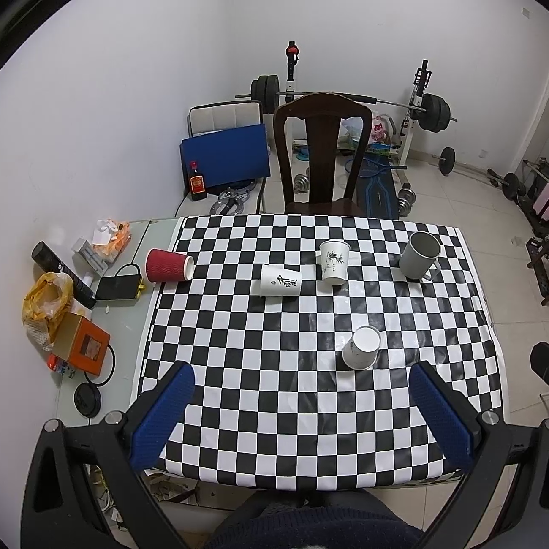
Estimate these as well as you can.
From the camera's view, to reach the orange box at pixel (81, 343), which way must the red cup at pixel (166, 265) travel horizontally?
Left
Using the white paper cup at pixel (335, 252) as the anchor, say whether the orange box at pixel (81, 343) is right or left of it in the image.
Left
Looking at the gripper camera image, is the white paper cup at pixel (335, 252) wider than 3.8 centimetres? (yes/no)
Yes
